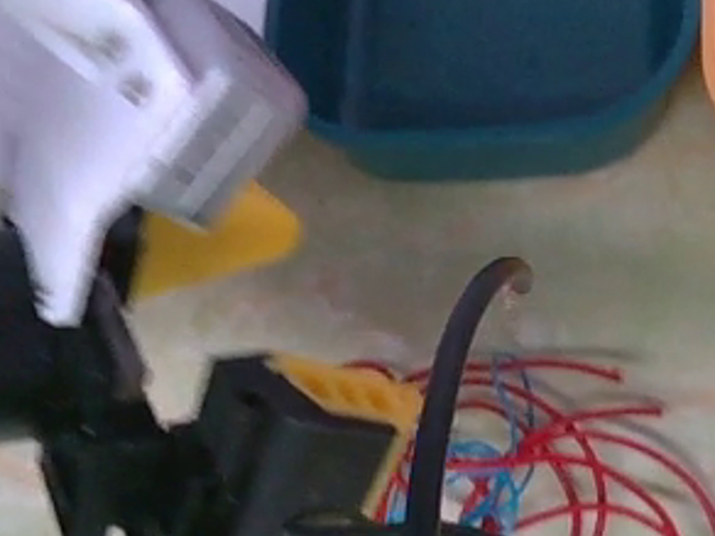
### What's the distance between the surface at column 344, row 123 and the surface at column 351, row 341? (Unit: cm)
9.9 cm

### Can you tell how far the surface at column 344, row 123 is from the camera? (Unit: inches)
16.9 in

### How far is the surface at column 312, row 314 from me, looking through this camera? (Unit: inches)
16.1 in

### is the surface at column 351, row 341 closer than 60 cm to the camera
yes

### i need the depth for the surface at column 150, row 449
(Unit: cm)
22.7 cm

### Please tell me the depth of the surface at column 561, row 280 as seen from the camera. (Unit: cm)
38.4 cm

